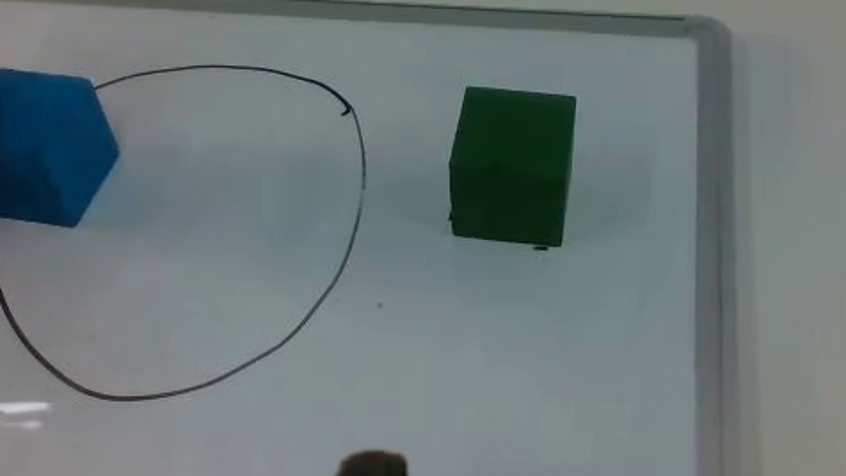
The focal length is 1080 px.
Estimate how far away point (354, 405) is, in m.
0.431
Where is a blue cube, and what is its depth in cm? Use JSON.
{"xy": [32, 148], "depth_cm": 46.2}
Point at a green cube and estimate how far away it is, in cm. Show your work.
Location: (514, 164)
Edges: (503, 243), (517, 90)
Size in the image = √((517 − 503)² + (243 − 90)²) = 154 px
True size ≈ 6.7 cm
Depth = focal length × true size / size in the image = 1080 × 6.7 / 154 = 47.0 cm
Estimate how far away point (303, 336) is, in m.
0.455
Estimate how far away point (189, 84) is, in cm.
56.6
